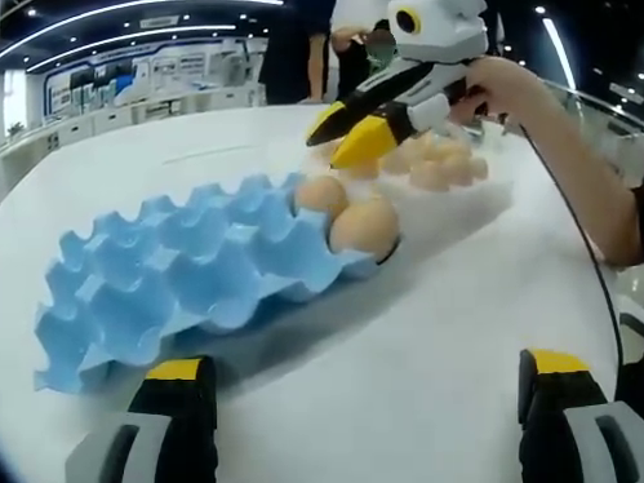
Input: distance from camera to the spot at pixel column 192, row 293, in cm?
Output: Estimated at 13.4 centimetres.
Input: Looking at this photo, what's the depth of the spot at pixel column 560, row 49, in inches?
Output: Approximately 86.6 inches.
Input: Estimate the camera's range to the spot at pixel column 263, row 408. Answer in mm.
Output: I'd say 109 millimetres.
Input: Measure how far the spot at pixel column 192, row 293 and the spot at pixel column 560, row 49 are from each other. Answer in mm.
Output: About 5221 millimetres apart.
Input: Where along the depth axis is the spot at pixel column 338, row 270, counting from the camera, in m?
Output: 0.147 metres.
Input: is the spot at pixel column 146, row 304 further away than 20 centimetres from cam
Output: No
